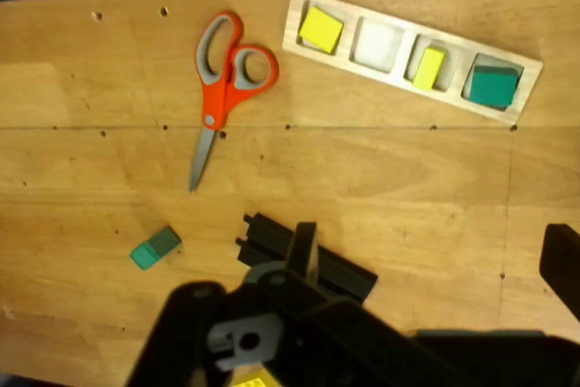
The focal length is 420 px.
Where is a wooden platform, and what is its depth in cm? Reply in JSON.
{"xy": [433, 190], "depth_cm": 40.6}
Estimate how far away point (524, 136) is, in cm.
36.4
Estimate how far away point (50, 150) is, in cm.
52.5
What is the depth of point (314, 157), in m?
0.43
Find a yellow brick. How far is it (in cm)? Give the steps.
Pixel: (320, 29)
Endpoints: (304, 19), (337, 39)
Size in the image = √((337 - 304)² + (39 - 19)²) = 39 px
Real size ≈ 3.3 cm
Distance = focal length × real size / size in the image = 420 × 3.3 / 39 = 35.5 cm
